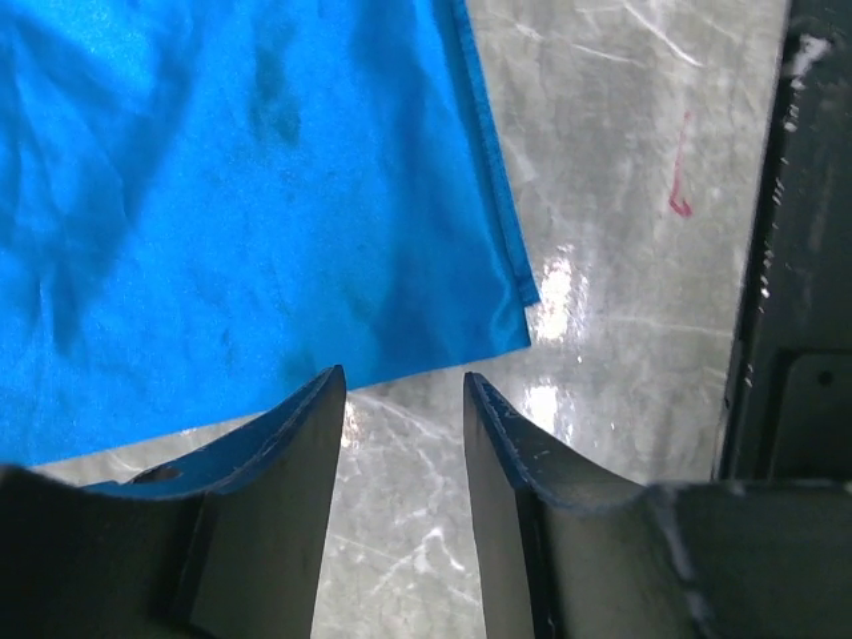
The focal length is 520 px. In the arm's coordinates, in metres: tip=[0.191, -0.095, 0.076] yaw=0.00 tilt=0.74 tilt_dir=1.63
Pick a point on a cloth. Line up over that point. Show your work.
Cloth: at (256, 192)
Going straight down, the gripper lands at: (419, 342)
Error right in the image ≈ -0.067 m
Error up in the image ≈ 0.060 m
Image right, in the arm's axes = (cos(yaw), sin(yaw)) = (cos(0.00), sin(0.00)) = (1.000, 0.000)
Image up, in the arm's axes = (-sin(yaw), cos(yaw)) = (0.000, 1.000)
Move = error right × image right + error up × image up = -0.067 × (1.000, 0.000) + 0.060 × (0.000, 1.000) = (-0.067, 0.060) m
Target = tip + move = (0.191, -0.095) + (-0.067, 0.060) = (0.124, -0.035) m
Distance to move = √((-0.067)² + 0.060²) = 0.090 m
Already lined up (within 0.02 m)? 0.090 ≥ 0.02, so no
